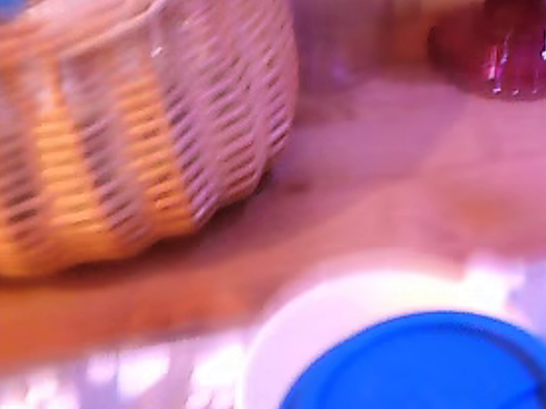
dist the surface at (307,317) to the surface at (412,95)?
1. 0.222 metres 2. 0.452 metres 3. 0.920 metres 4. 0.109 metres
1. 0.222 metres
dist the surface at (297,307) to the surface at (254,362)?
0.021 metres.
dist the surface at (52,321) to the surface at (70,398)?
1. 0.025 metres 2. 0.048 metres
2. 0.048 metres
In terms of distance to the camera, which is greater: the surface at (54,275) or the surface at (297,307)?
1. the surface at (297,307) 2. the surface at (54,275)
2. the surface at (54,275)
